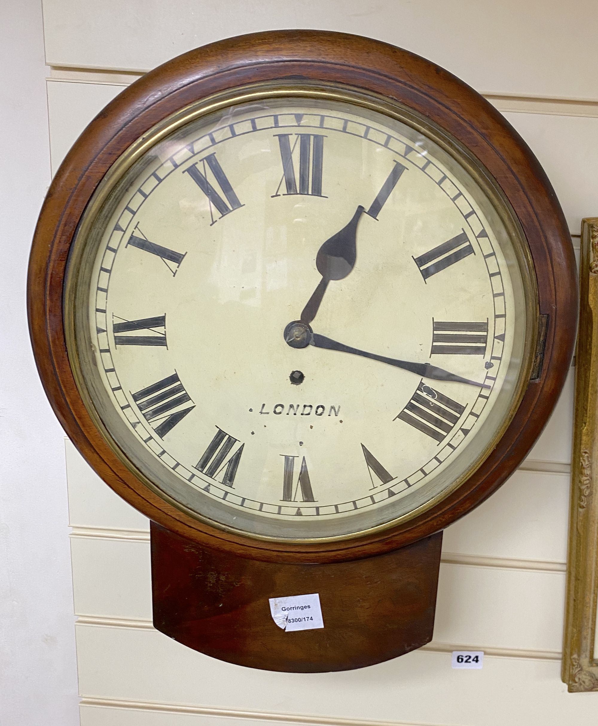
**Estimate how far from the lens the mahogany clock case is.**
Measured from the camera, the mahogany clock case is 52.7 centimeters away.

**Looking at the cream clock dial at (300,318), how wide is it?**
The true width of the cream clock dial at (300,318) is 30.6 centimeters.

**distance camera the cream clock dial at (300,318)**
Seen from the camera, the cream clock dial at (300,318) lies at a depth of 56.1 centimeters.

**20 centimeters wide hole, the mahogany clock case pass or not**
no

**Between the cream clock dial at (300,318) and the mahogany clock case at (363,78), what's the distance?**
Between the cream clock dial at (300,318) and the mahogany clock case at (363,78), the distance is 16.5 centimeters.

